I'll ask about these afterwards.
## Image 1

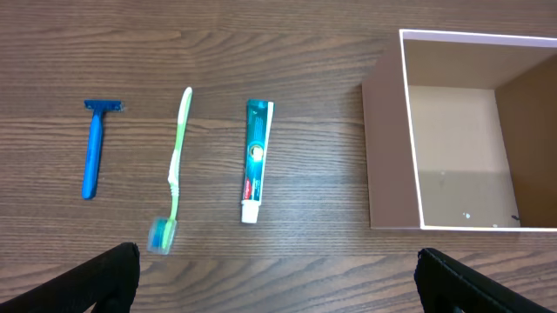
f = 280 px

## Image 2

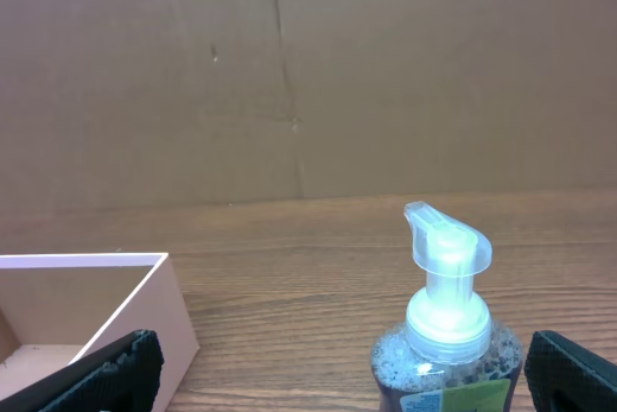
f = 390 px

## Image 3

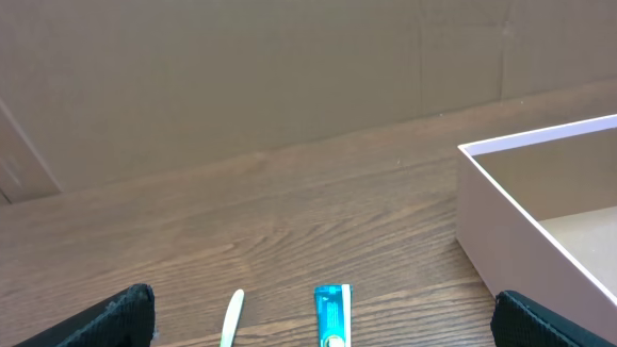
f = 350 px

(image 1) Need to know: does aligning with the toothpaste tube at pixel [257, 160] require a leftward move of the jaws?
yes
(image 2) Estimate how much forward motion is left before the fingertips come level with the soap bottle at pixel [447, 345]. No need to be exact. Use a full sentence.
Only counting the approach direction, the soap bottle at pixel [447, 345] is forward of the fingertip plane by 7 centimeters.
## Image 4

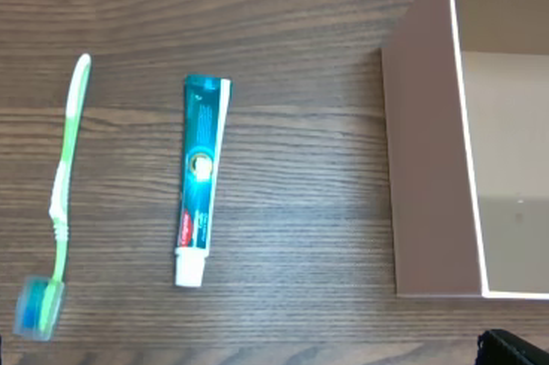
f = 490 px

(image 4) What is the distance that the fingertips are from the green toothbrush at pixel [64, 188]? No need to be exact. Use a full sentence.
The gap from the gripper tips to the green toothbrush at pixel [64, 188] is around 25 centimeters.
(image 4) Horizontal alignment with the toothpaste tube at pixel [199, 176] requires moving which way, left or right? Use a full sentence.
Compared with the jaws, the toothpaste tube at pixel [199, 176] is off to the left.
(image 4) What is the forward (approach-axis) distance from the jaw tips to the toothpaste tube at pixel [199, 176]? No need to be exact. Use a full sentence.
The axial distance from the jaws to the toothpaste tube at pixel [199, 176] is 21 centimeters.
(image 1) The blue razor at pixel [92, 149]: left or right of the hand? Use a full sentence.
Compared with the jaws, the blue razor at pixel [92, 149] is off to the left.
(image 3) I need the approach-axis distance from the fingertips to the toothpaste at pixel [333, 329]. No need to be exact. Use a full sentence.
The toothpaste at pixel [333, 329] lies ahead of the gripper tips, along the gripper axis, by 12 centimeters.
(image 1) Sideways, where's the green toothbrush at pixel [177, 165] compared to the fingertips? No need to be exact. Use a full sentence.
The off-center distance of the green toothbrush at pixel [177, 165] from the gripper centerline is 11 centimeters left.
